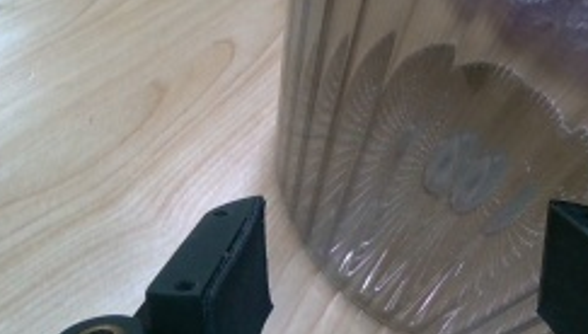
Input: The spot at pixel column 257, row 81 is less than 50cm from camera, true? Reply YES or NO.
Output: YES.
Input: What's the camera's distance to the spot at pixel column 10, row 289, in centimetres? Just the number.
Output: 18.2
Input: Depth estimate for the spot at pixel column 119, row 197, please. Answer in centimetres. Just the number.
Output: 20.6
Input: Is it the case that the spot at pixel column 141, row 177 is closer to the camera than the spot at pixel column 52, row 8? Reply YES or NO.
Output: YES.
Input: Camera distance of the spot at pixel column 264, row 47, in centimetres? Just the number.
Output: 26.3
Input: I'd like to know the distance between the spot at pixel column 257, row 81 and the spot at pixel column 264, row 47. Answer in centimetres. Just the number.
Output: 2.3
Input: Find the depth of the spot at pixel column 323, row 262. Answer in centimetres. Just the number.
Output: 20.0
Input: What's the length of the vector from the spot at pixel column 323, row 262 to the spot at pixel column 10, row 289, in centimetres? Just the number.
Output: 10.5
